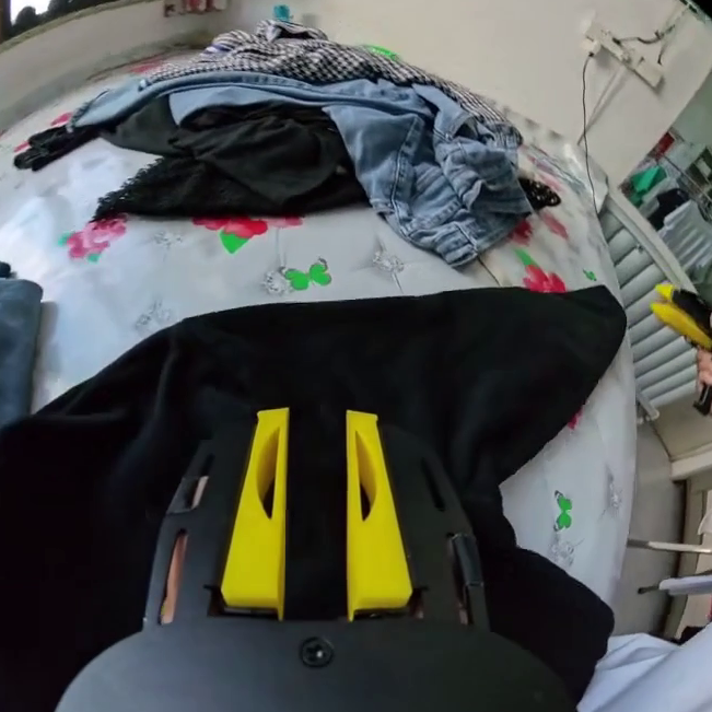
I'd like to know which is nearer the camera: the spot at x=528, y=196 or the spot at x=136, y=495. The spot at x=136, y=495.
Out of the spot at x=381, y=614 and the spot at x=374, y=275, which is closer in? The spot at x=381, y=614.
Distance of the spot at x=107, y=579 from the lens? 10.9 centimeters.
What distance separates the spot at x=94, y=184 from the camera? 29.3 centimeters.
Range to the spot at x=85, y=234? 24.6 centimeters.
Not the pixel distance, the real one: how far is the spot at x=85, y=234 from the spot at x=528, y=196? 68.8 centimeters.
